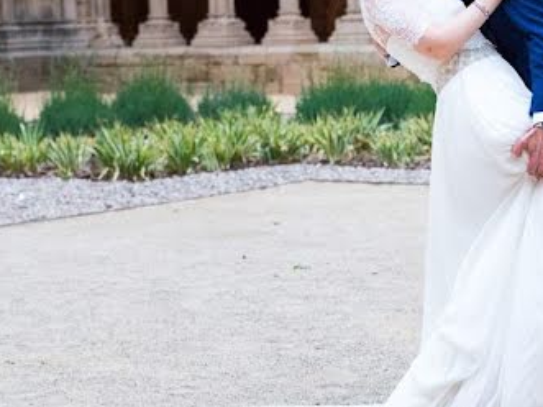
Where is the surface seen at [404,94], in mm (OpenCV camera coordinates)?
(851, -701, 11645)

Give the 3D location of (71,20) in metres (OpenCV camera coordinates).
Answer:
(-2.00, -1.83, 17.94)

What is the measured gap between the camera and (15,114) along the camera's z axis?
36.2 feet

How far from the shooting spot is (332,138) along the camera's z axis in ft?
34.7

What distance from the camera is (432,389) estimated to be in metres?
3.63

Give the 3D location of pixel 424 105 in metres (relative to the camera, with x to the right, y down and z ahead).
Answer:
(0.96, -0.62, 11.45)

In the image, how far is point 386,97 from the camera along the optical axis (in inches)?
457

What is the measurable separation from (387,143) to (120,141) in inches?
59.9

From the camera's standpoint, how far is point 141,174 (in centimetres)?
971

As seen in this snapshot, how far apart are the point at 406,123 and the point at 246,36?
22.5 feet

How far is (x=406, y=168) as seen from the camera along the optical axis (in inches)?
391

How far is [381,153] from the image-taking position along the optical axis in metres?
10.3

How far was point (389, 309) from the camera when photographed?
5.45 metres

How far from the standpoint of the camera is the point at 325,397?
4.26m
